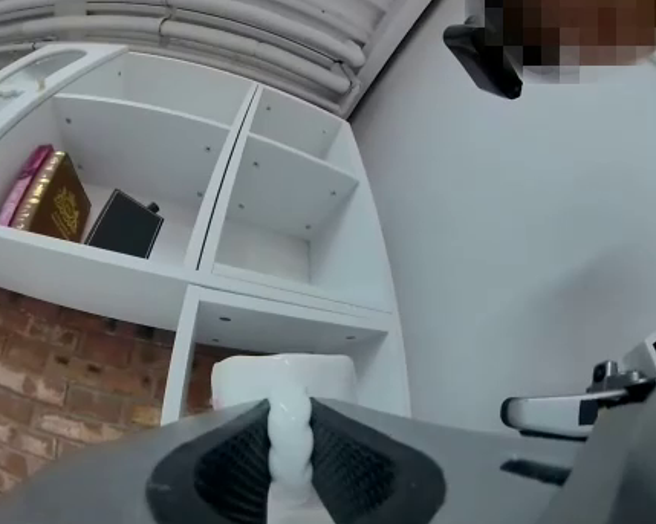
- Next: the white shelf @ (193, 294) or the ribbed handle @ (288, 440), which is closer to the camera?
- the ribbed handle
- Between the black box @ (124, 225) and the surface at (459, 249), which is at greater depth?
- the surface at (459, 249)
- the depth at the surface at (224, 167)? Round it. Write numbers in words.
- thirty-two centimetres
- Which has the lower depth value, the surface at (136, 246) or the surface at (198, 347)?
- the surface at (136, 246)
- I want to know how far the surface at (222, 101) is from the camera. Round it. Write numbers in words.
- fifty-seven centimetres
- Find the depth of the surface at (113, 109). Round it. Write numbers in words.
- twenty-eight centimetres
